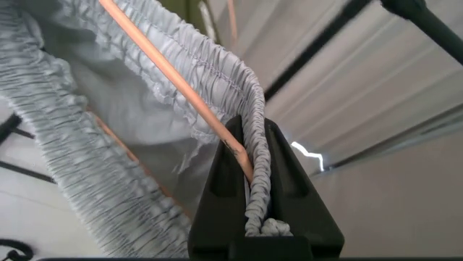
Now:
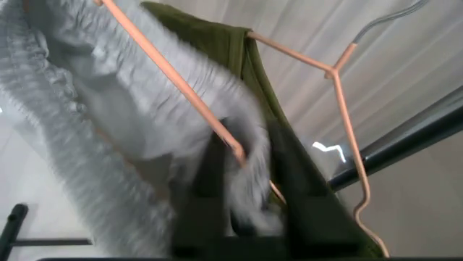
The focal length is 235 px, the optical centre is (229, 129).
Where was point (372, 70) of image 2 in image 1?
[356, 80]
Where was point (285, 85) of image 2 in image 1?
[277, 74]
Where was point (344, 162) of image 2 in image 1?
[321, 171]
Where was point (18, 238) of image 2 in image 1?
[20, 129]
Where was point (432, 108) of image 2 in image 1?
[407, 133]
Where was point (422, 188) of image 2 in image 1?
[376, 199]
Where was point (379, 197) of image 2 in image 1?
[340, 202]
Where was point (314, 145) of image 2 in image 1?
[294, 145]
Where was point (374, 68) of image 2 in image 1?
[357, 78]
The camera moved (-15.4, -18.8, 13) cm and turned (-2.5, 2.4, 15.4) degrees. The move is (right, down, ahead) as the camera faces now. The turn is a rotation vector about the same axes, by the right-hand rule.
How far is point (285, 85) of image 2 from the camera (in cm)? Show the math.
In image 1: (277, 74)
Lens distortion: small
Corrected for the turn = (277, 74) rotated by (2.5, -2.4, -15.4) degrees = (250, 54)
Shift in x = 250 − 285 = -35 px
Pixels from centre = 250 − 229 = 21 px
Depth = (focal length × move right − pixels from centre × move ahead) ÷ shift = (235 × (-15.4) − 21 × 13) ÷ (-35) = (-3619 − 273) ÷ (-35) = -3892 ÷ (-35) = 111.2 cm
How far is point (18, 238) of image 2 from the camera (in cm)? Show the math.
In image 1: (20, 129)
Lens distortion: small
Corrected for the turn = (20, 129) rotated by (2.5, -2.4, -15.4) degrees = (9, 177)
Shift in y = 177 − 238 = -61 px
Pixels from centre = 177 − 129 = 48 px
Depth = (focal length × move down − pixels from centre × move ahead) ÷ shift = (235 × (-18.8) − 48 × 13) ÷ (-61) = (-4418 − 624) ÷ (-61) = -5042 ÷ (-61) = 82.7 cm
